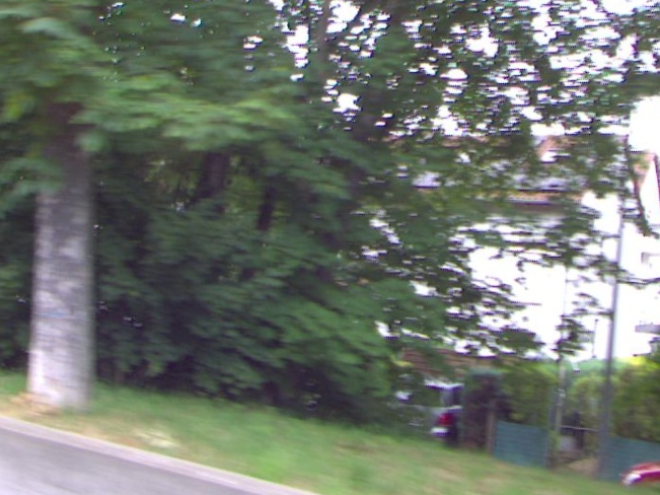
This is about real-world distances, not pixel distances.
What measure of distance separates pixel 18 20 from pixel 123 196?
3412 mm

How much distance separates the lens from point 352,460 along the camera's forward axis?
713 centimetres

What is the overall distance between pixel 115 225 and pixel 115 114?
19.1 feet

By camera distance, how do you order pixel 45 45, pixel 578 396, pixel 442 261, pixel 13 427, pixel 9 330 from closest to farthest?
pixel 45 45, pixel 13 427, pixel 9 330, pixel 442 261, pixel 578 396

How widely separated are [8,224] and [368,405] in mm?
4179

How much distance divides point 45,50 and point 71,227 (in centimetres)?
148

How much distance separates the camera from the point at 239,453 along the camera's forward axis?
6.53 metres

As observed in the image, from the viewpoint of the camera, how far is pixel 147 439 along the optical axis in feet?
21.4

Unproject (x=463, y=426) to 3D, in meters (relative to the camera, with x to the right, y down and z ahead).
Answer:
(2.66, 3.46, 20.02)

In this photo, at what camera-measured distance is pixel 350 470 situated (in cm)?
676

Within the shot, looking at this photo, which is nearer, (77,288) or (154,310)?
(77,288)

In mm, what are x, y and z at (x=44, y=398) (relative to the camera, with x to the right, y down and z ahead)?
(-1992, 1009, 6843)

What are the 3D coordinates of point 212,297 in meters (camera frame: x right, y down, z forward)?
(-1.07, 0.44, 8.92)

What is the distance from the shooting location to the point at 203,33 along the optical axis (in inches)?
264

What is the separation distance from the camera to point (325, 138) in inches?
404

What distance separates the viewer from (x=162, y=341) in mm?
9309

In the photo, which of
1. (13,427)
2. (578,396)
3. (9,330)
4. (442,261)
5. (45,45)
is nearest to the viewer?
(45,45)

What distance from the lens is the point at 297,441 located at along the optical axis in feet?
22.8

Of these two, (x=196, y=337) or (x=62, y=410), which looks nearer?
(x=62, y=410)

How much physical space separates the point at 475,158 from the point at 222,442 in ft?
30.0

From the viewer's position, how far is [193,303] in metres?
9.43

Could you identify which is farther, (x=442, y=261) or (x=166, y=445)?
(x=442, y=261)

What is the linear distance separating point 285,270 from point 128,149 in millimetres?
2855
